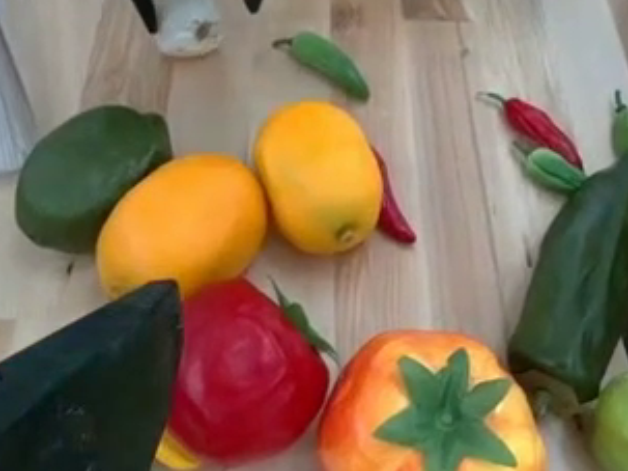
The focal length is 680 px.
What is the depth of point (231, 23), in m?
0.40
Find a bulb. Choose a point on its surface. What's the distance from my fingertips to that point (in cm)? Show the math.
Where the fingertips would meet: pixel (410, 313), depth ≈ 10.9 cm
Bulb: pixel (189, 21), depth ≈ 35.1 cm
Ahead = object depth − fingertip depth = 35.1 − 10.9 = 24.2 cm
Right of the fingertips ≈ -9.1 cm
Down from the fingertips ≈ -11.0 cm
Total distance = √(ahead² + right² + down²) = √(24.2² + (-9.1)² + (-11.0)²) = 28.1 cm
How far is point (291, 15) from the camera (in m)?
0.40
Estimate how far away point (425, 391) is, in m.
0.23
